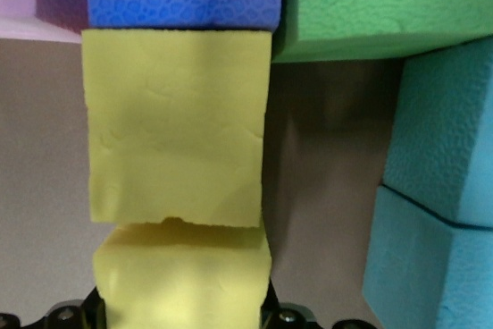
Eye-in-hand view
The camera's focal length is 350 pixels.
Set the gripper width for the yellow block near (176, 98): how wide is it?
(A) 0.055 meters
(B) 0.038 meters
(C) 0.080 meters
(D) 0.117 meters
(A) 0.055 meters
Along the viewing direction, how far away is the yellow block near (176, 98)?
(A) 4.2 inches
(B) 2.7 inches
(A) 4.2 inches
